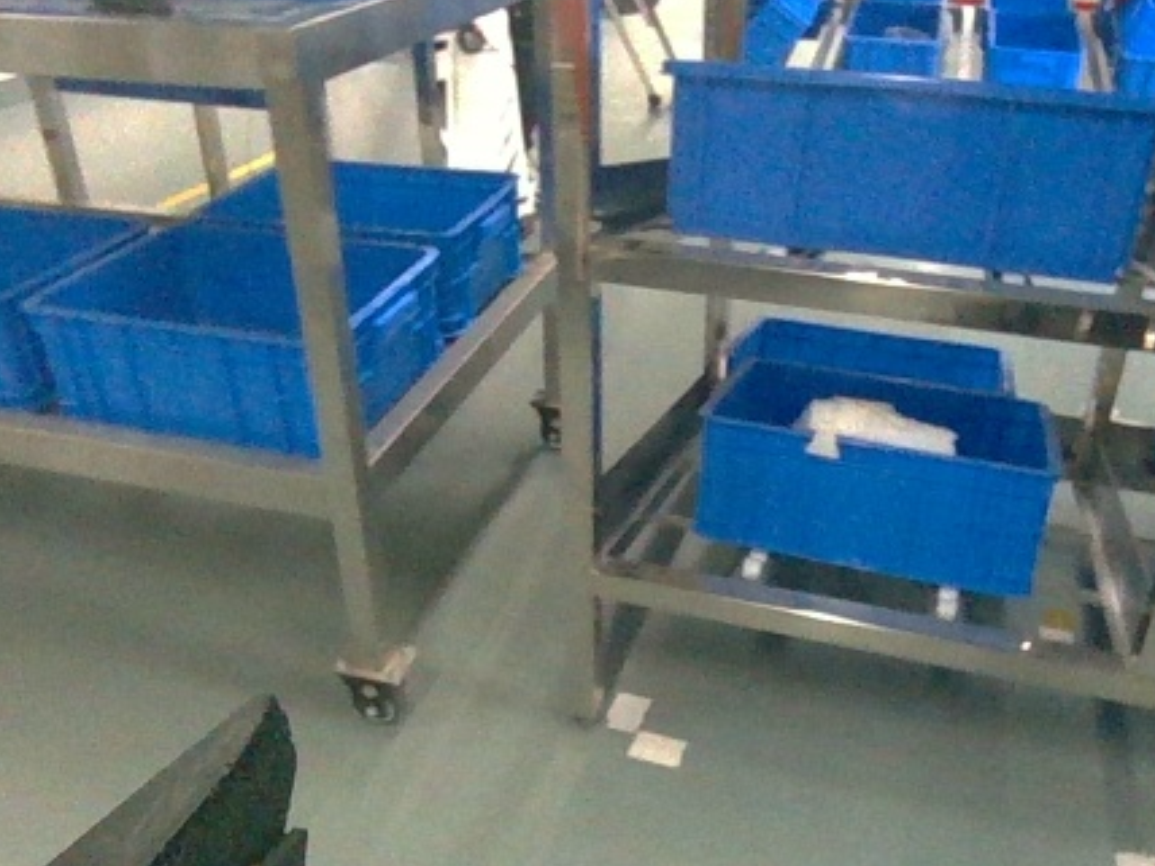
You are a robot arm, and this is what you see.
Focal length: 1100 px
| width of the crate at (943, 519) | 16 inches |
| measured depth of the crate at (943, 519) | 51 inches |
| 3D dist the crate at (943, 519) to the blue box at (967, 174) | 17 inches |
